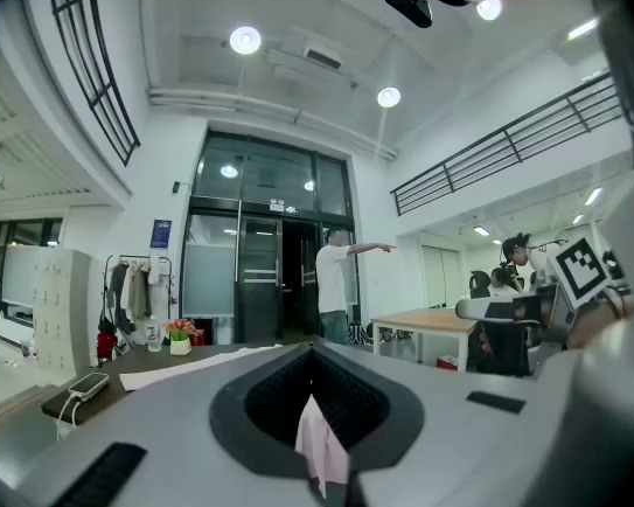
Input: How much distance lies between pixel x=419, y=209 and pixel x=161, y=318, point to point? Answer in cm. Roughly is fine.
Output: 542cm
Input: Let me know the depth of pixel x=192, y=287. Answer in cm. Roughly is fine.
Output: 251cm
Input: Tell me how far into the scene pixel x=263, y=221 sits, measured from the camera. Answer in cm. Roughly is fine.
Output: 325cm
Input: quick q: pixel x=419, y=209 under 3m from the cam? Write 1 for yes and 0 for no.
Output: 0
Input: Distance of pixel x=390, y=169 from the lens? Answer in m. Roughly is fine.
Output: 4.79m
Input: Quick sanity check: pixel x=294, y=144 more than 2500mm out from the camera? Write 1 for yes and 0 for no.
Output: 1
